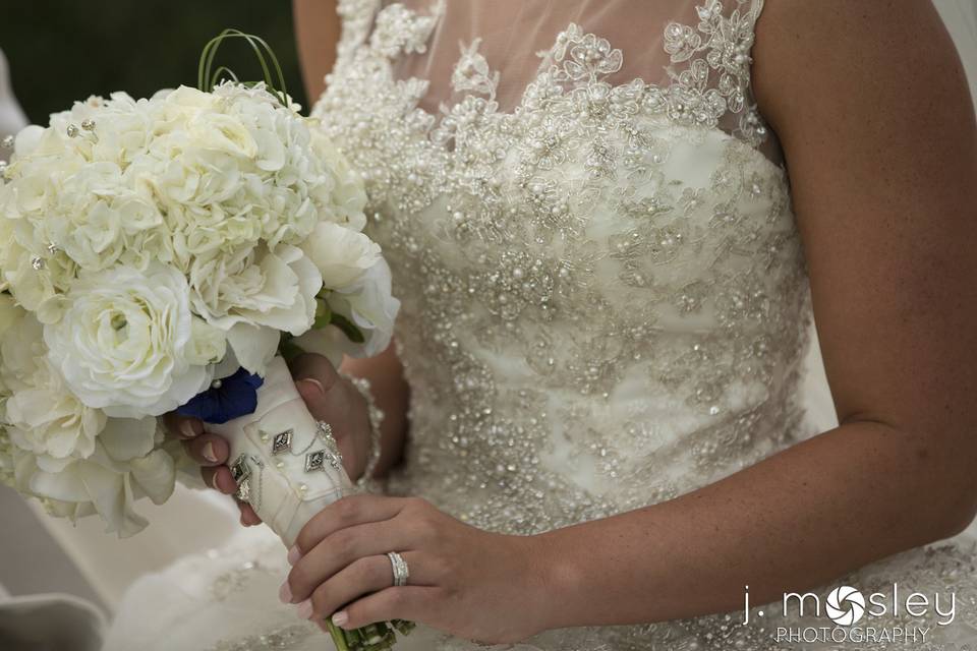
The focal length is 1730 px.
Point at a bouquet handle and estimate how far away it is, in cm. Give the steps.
Location: (284, 457)
Edges: (268, 365), (294, 542)
Span in pixels = √((294 − 268)² + (542 − 365)²) = 179 px
Real span ≈ 10.1 cm
Depth = focal length × real span / span in pixels = 1730 × 10.1 / 179 = 97.6 cm
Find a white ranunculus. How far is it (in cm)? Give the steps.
Location: (127, 342)
Edges: (82, 279), (174, 407)
Span in pixels = √((174 − 82)² + (407 − 279)²) = 158 px
Real span ≈ 8.2 cm
Depth = focal length × real span / span in pixels = 1730 × 8.2 / 158 = 89.8 cm
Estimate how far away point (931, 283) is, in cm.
101.1
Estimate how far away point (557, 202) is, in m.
1.05
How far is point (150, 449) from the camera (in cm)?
97.9
